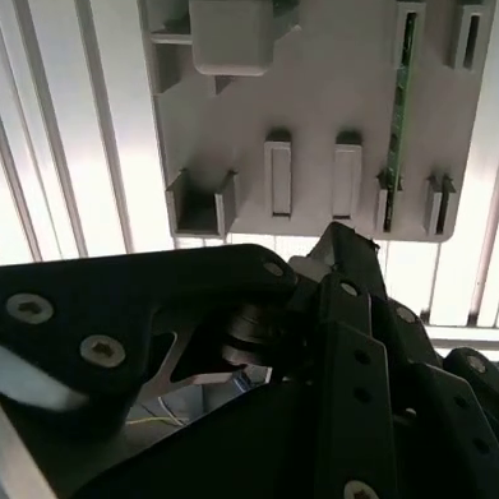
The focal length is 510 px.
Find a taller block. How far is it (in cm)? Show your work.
Pixel: (231, 31)
Edges: (190, 35), (272, 35)
Size in the image = 272 − 190 = 82 px
Actual size ≈ 3.0 cm
Distance = focal length × actual size ÷ size in the image = 510 × 3.0 ÷ 82 = 18.7 cm
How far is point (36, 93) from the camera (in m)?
0.340
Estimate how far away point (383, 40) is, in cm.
30.7
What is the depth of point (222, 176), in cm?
35.8
